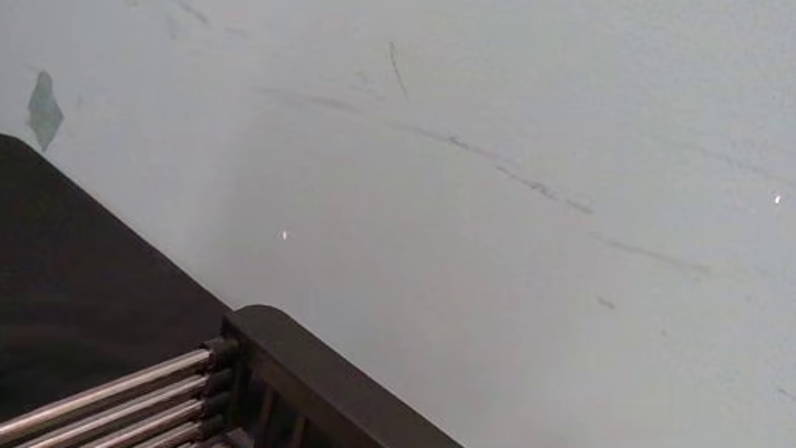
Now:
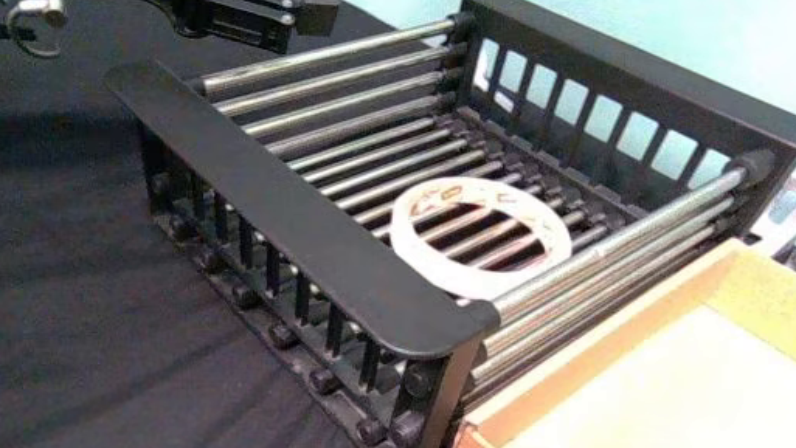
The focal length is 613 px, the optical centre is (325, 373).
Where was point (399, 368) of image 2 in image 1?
out of view
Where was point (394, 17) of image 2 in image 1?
[185, 259]
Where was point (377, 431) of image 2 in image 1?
out of view
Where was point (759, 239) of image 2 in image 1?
out of view
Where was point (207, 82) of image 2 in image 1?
out of view
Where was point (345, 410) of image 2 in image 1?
out of view
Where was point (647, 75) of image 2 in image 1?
out of view
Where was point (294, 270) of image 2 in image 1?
out of view
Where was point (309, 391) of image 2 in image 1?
out of view
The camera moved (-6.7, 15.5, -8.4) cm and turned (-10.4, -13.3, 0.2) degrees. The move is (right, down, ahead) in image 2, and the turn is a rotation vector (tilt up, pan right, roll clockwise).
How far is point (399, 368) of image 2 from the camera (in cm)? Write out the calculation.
In image 1: out of view, so can't triangulate
Depth by eye ≈ 26.6 cm
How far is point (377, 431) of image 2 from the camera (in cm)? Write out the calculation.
In image 1: out of view, so can't triangulate
Depth by eye ≈ 24.4 cm
